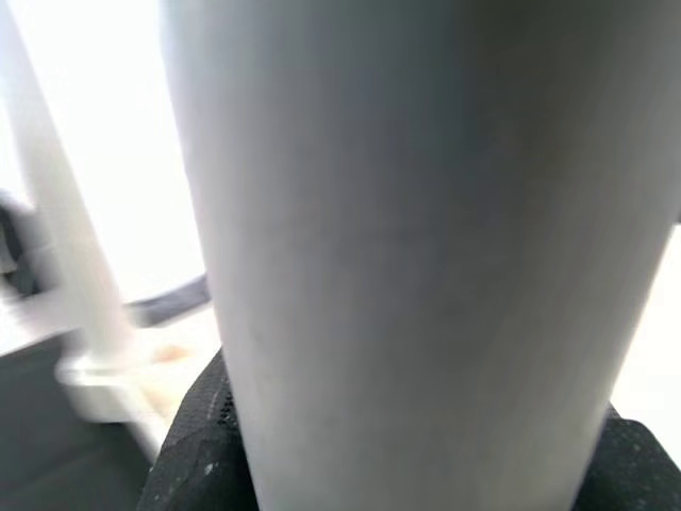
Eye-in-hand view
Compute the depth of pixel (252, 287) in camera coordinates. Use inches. Maybe 2.2in.
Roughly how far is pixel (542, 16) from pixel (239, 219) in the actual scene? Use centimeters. roughly 3.8cm
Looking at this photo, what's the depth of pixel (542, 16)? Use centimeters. About 3.8cm from the camera.
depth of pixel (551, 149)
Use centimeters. Maybe 4.2cm.
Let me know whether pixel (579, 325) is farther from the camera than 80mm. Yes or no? no
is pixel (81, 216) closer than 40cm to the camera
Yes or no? yes
